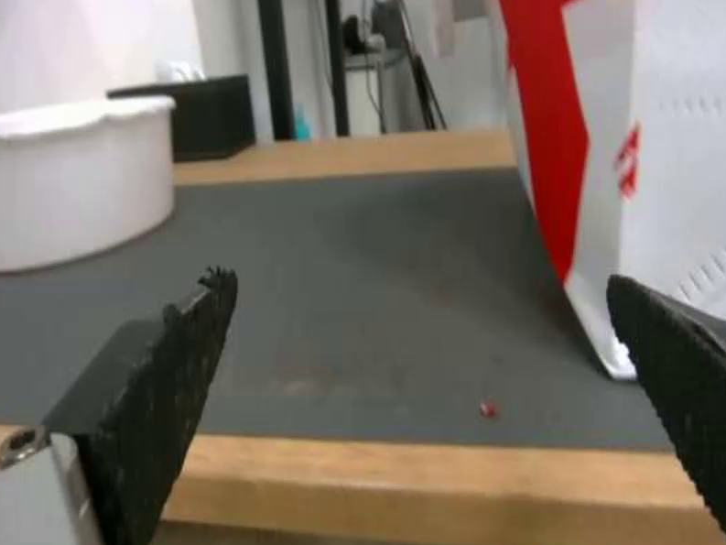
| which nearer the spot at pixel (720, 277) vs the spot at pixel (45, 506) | the spot at pixel (45, 506) |
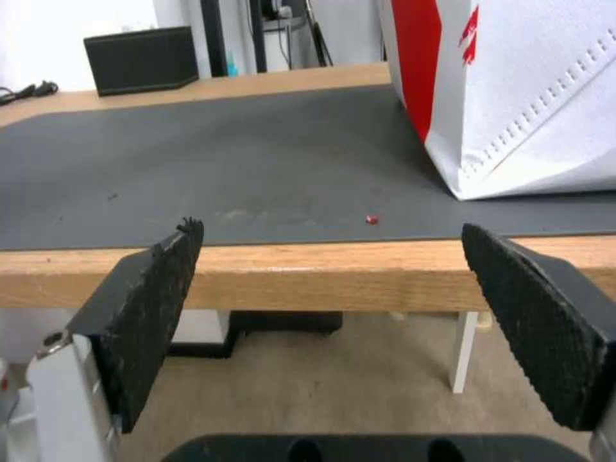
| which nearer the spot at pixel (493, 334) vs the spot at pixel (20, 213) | the spot at pixel (20, 213) |
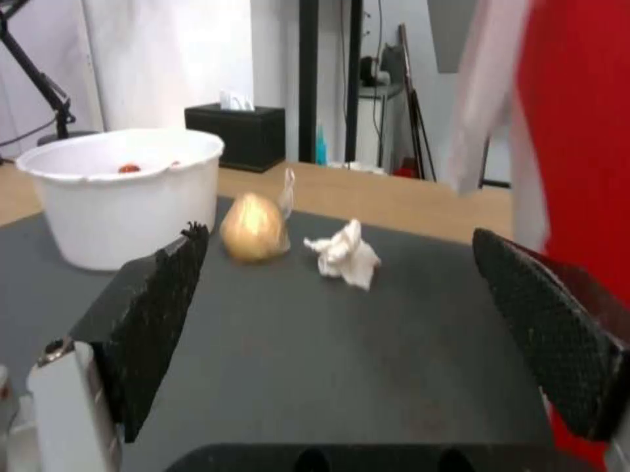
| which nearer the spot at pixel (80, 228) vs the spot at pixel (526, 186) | the spot at pixel (526, 186) |
